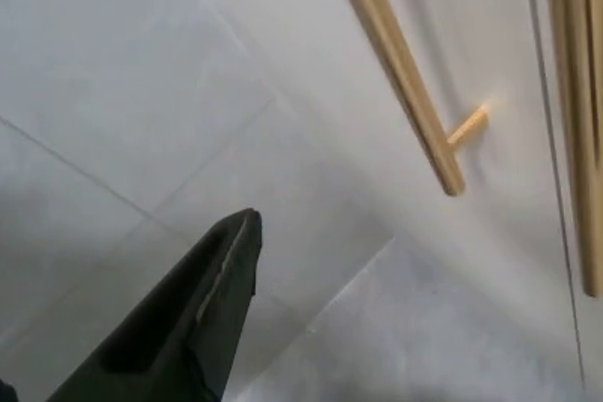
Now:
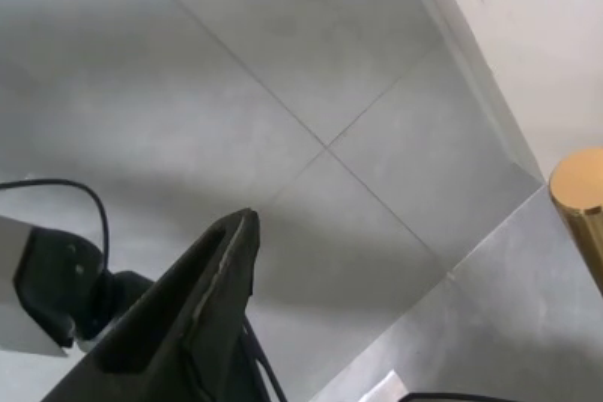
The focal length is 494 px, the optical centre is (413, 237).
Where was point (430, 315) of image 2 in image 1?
[291, 371]
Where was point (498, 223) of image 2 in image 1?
[357, 272]
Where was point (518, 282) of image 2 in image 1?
[378, 332]
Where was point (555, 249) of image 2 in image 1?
[413, 296]
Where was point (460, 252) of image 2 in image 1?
[318, 304]
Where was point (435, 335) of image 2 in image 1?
[296, 392]
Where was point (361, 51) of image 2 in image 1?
[180, 117]
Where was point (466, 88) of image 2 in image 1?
[308, 147]
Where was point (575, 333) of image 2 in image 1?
[433, 383]
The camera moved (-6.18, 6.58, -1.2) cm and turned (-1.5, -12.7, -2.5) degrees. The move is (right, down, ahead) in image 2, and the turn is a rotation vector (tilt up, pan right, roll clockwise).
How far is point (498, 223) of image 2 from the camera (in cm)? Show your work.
In image 1: (357, 272)
Lens distortion: small
Without the rotation = (357, 272) rotated by (1.5, 12.7, 2.5) degrees = (466, 259)
Parallax in y = 259 - 223 = 36 px
Pixels from centre = 259 - 237 = 22 px
Depth = (focal length · move down - pixels from centre · move ahead) / parallax = (494 · 6.58 - 22 · (-1.2)) / 36 = (3250.52 - (-26.4)) / 36 = 3276.92 / 36 = 91.0 cm
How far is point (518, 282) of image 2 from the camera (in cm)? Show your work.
In image 1: (378, 332)
Lens distortion: small
Without the rotation = (378, 332) rotated by (1.5, 12.7, 2.5) degrees = (484, 320)
Parallax in y = 320 - 282 = 38 px
Pixels from centre = 320 - 237 = 83 px
Depth = (focal length · move down - pixels from centre · move ahead) / parallax = (494 · 6.58 - 83 · (-1.2)) / 38 = (3250.52 - (-99.6)) / 38 = 3350.12 / 38 = 88.2 cm
